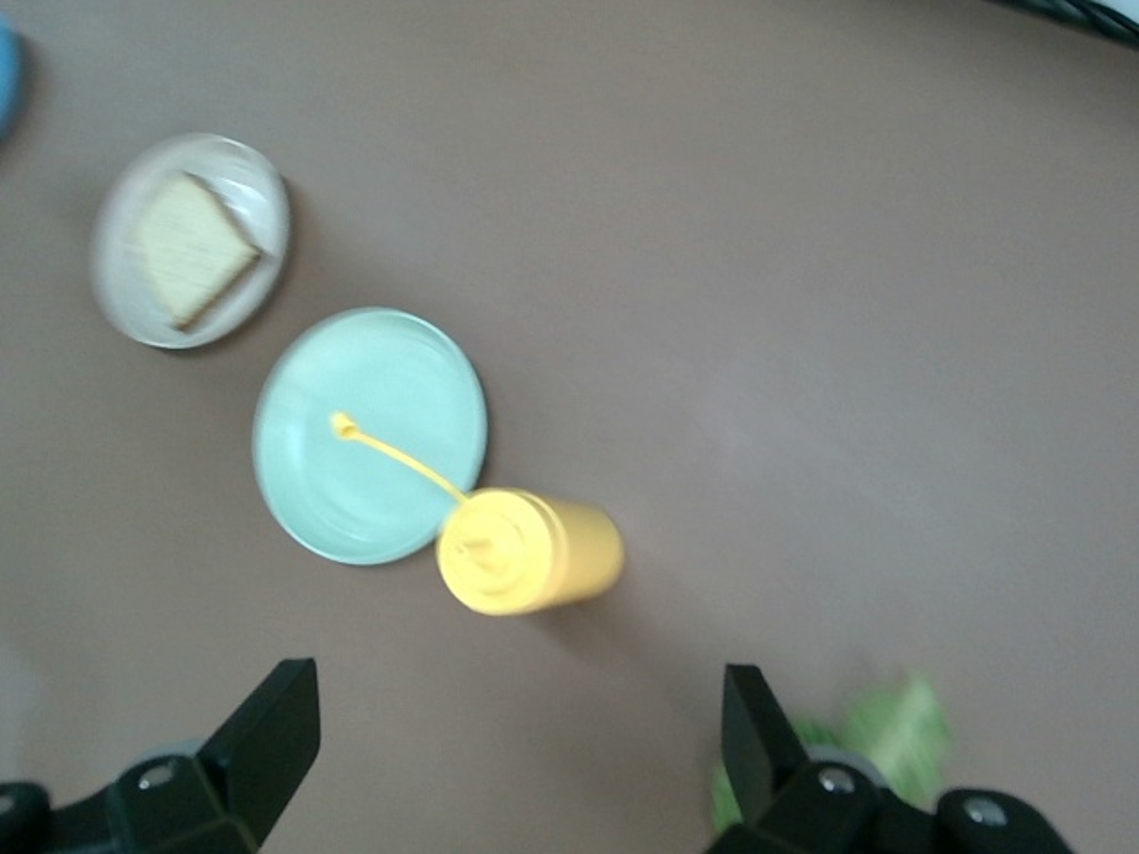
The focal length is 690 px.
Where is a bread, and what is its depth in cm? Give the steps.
Location: (196, 249)
Endpoints: (148, 284), (225, 207)
Span in the image = √((225 - 148)² + (284 - 207)²) = 109 px
True span ≈ 10.2 cm
Distance = focal length × true span / span in the image = 690 × 10.2 / 109 = 64.6 cm
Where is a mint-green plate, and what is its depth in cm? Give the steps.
Location: (381, 365)
Endpoints: (292, 534), (443, 333)
Span in the image = √((443 - 292)² + (534 - 333)²) = 251 px
True span ≈ 19.7 cm
Distance = focal length × true span / span in the image = 690 × 19.7 / 251 = 54.2 cm
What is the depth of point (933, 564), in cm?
43.6
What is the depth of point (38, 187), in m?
0.714
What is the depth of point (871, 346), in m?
0.467
